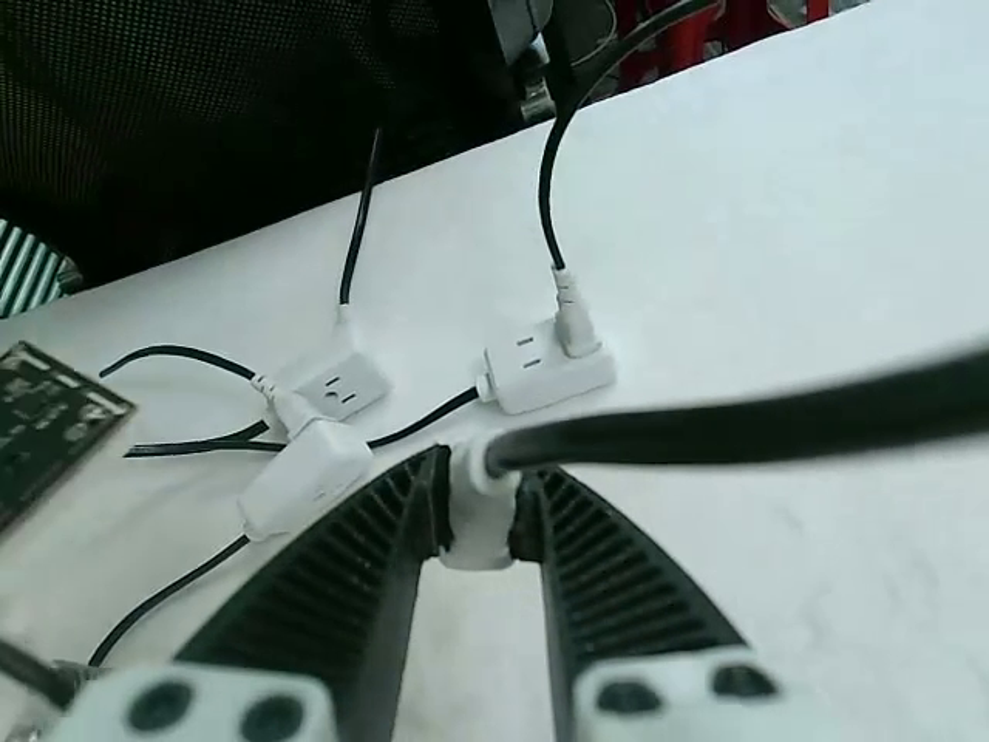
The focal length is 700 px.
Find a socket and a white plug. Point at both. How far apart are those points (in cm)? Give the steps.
Socket: pixel (535, 376), depth ~ 27.4 cm
White plug: pixel (475, 541), depth ~ 12.9 cm
Difference across the image ~ 3.5 cm
Depth difference = 27.4 - 12.9 = 14.5 cm
Total distance = sqrt(difference across the image**2 + depth difference**2) = sqrt(3.5**2 + 14.5**2) = 14.9 cm
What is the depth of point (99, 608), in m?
0.312
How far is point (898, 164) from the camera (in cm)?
29.4
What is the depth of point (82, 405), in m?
0.383
